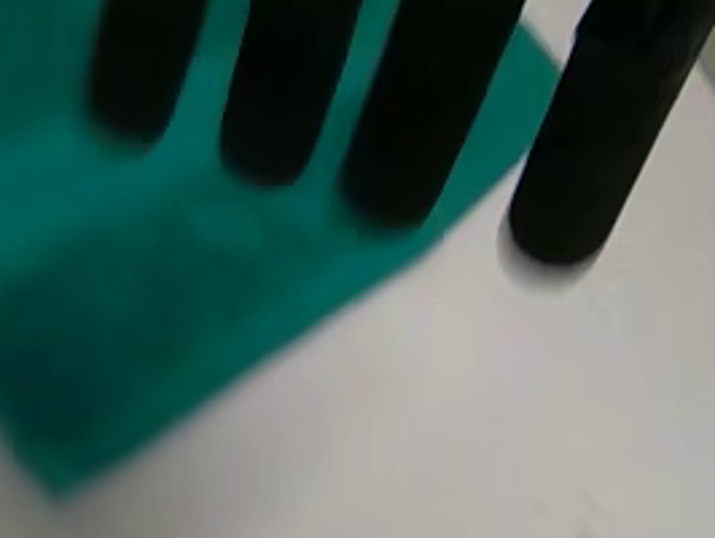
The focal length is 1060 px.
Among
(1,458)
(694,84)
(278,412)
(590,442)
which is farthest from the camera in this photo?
(694,84)

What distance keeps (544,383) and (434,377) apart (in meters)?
0.065

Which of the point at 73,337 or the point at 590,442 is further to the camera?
the point at 590,442

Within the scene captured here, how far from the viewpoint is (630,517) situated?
0.428m

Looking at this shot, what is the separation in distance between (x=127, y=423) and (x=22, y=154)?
0.087 m

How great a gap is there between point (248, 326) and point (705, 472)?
24.5cm

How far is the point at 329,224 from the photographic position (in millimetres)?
388

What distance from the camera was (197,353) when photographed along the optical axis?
0.316 metres

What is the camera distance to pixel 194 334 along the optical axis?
0.318 m

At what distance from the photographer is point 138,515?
27.5 cm

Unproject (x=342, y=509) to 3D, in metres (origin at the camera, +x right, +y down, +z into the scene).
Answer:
(-0.005, 0.074, 0.326)

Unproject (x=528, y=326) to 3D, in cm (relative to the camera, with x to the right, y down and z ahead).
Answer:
(6.7, 2.4, 44.5)

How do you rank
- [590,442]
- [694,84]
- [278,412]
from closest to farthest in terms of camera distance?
[278,412]
[590,442]
[694,84]

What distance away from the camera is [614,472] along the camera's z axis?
1.428 feet

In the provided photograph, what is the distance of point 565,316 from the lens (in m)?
0.468

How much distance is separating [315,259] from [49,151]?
0.103 metres

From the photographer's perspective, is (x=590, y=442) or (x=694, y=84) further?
(x=694, y=84)

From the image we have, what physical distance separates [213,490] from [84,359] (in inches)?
2.06

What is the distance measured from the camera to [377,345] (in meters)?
0.375

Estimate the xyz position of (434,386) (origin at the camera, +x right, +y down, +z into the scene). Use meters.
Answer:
(0.026, 0.042, 0.385)

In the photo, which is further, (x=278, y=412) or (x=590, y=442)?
(x=590, y=442)

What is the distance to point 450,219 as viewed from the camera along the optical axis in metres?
0.445

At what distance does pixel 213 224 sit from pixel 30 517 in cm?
12.6
